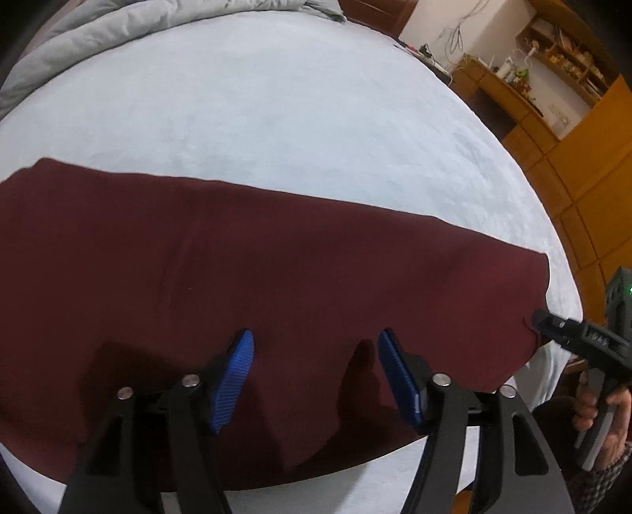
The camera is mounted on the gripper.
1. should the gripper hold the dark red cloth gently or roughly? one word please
gently
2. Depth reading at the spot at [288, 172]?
approximately 18.3 centimeters
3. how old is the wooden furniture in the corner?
i can't tell how old the furniture is from a photo.
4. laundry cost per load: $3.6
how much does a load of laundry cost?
a load of laundry costs $3.6.
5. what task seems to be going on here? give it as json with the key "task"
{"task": "handling or folding a dark red cloth on a bed"}
